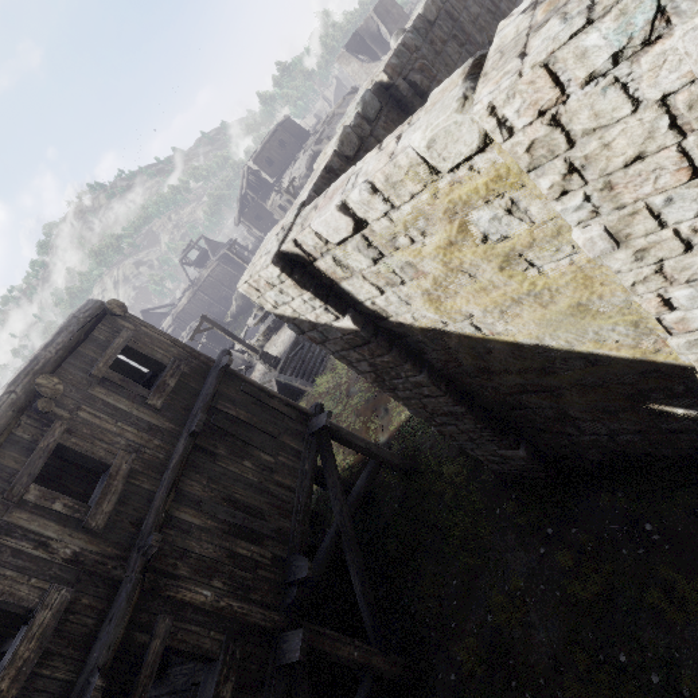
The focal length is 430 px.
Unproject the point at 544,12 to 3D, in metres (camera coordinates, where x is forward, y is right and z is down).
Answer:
(2.94, 1.37, -2.37)

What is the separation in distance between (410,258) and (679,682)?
6.46 meters

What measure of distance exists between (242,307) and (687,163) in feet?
149

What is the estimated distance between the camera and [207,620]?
7.05 meters

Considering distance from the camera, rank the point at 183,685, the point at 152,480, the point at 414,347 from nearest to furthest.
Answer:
the point at 414,347 → the point at 152,480 → the point at 183,685

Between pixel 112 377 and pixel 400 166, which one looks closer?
pixel 400 166

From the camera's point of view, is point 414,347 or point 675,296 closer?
point 675,296

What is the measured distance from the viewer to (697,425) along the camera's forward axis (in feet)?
19.6

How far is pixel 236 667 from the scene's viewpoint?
22.6 ft

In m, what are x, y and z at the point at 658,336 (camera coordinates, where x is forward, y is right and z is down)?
(4.75, 3.33, -0.15)

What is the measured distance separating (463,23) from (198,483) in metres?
12.5

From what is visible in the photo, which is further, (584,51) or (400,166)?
(400,166)

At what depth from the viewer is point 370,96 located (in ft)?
26.0

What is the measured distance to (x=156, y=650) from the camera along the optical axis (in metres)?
6.34

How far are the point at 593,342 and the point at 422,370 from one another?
257 centimetres

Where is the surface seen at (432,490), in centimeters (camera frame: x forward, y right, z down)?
(1204, 225, 380)

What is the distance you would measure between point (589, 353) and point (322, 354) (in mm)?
18157

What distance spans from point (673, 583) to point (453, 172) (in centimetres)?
667

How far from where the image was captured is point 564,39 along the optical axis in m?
2.52

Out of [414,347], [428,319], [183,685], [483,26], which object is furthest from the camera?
[483,26]

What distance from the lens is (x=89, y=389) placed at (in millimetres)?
7688

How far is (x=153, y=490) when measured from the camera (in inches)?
298

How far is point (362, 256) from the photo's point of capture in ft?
17.8
